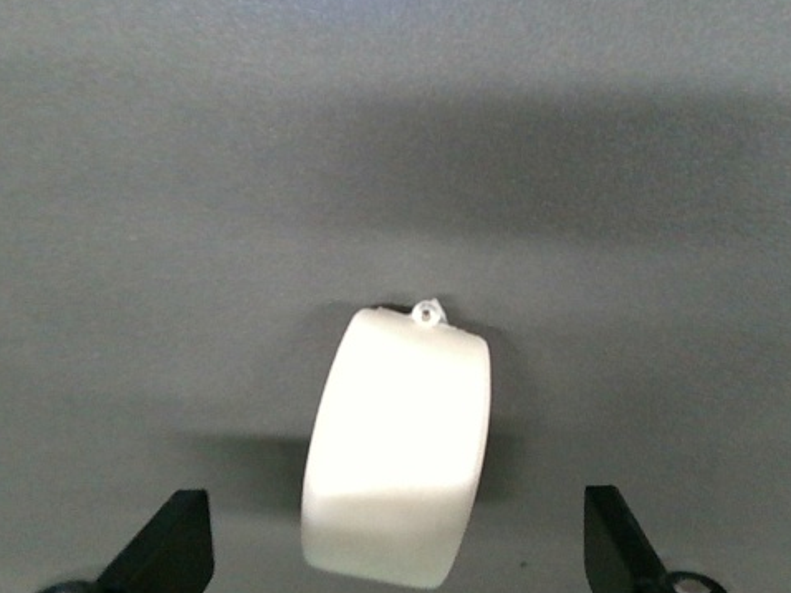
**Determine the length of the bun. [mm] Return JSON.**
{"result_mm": 65}

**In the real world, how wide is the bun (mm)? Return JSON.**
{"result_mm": 37}

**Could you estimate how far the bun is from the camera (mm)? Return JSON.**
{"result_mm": 138}

